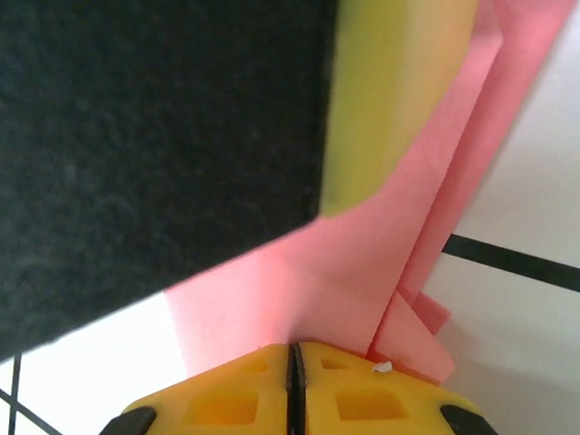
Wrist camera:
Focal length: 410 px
Prompt: In three-dimensional space, how far apart are pixel [550, 242] and pixel [428, 183]? (Unit: centimetres)
Response: That's roughly 2.3 centimetres.

Prompt: Can you tell me which is farther away, pixel [53, 387] or pixel [482, 314]?
Response: Pixel [53, 387] is the more distant one.

Prompt: I want to know how far pixel [550, 242] is from the camera. (Unit: centimetres)
Response: The depth is 7.0 centimetres.

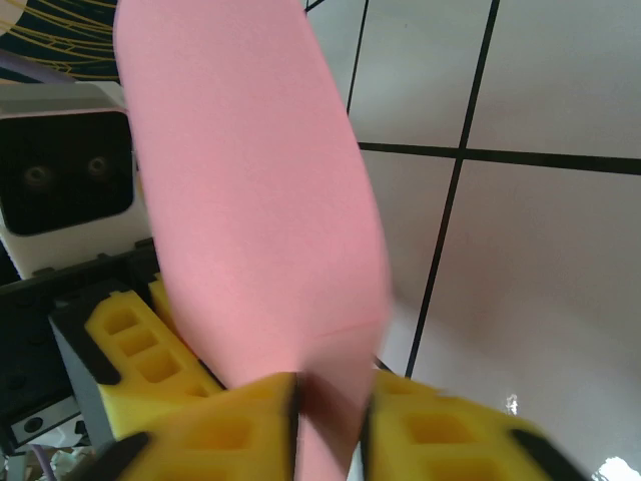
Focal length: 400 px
Prompt: In three-dimensional space, how far apart are pixel [472, 442] and pixel [443, 247]? (Unit: centimetres)
Response: That's roughly 10.3 centimetres.

Prompt: Can you tell me which is farther away, pixel [472, 442] or pixel [25, 345]?
Response: Pixel [25, 345] is the more distant one.

Prompt: I want to know how far pixel [596, 141] is from the camera. (Unit: centimetres)
Response: The depth is 10.6 centimetres.

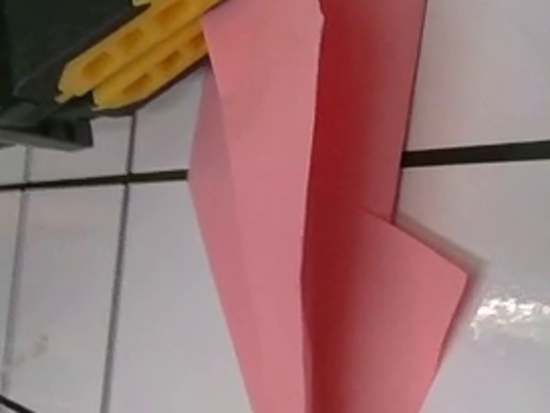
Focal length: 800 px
Prompt: In three-dimensional space, how far apart are pixel [135, 103] and pixel [520, 154]? (Unit: centimetres)
Response: That's roughly 12.2 centimetres.

Prompt: Can you tell me which is farther away, pixel [9, 272] or pixel [135, 103]?
Response: Pixel [9, 272] is the more distant one.

Prompt: I want to know how far pixel [520, 154] is from the camera. (Unit: centimetres)
Response: The depth is 16.4 centimetres.

